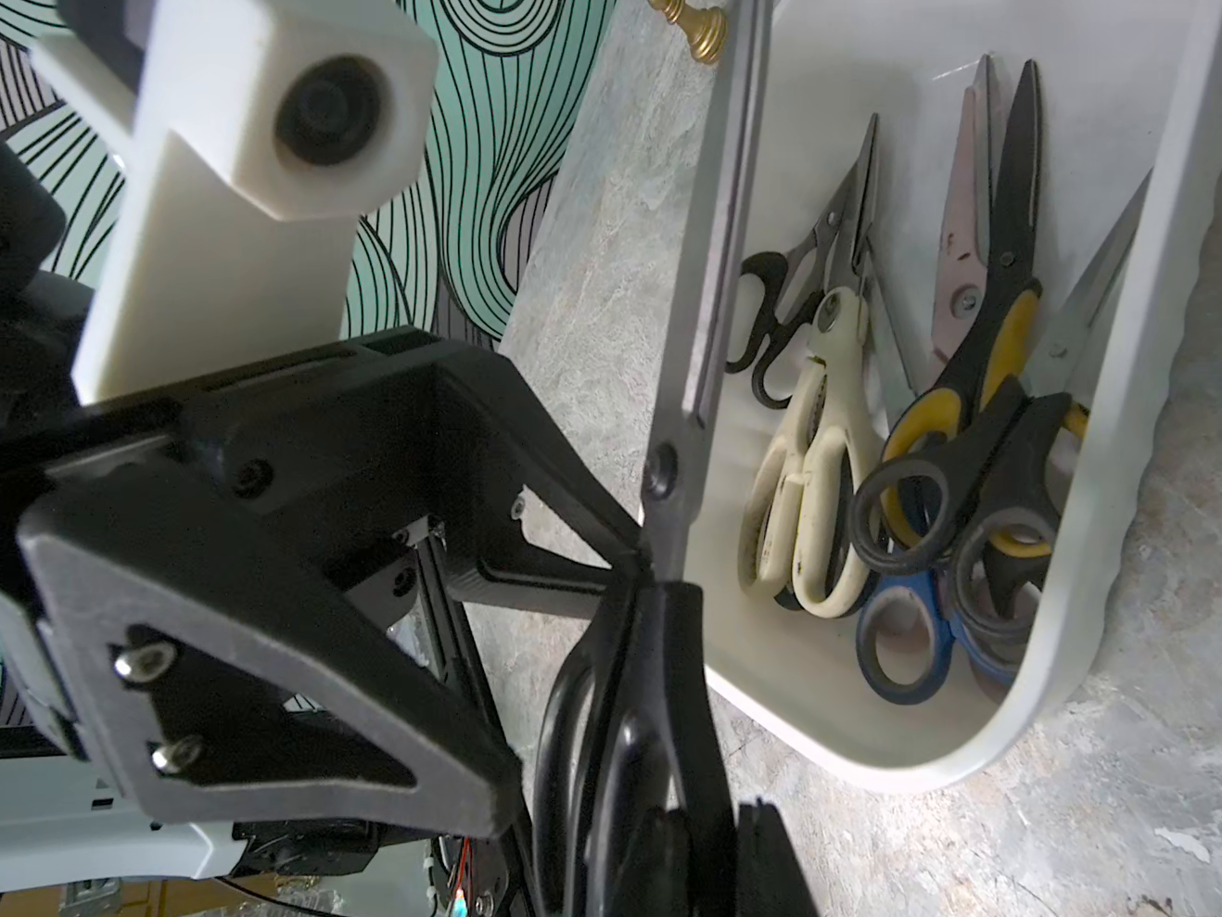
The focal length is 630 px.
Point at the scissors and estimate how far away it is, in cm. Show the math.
Position in the image: (823, 445)
Opposite edges: (797, 602), (871, 117)
Size in the image = √((871 − 797)² + (602 − 117)²) = 491 px
Real size ≈ 19.4 cm
Depth = focal length × real size ÷ size in the image = 630 × 19.4 ÷ 491 = 24.9 cm
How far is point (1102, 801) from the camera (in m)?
0.176
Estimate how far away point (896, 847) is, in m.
0.221
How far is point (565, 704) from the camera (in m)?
0.115
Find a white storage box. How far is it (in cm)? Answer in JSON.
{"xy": [1126, 12], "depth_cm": 20.2}
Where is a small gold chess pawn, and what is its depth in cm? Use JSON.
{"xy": [706, 23], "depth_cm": 36.8}
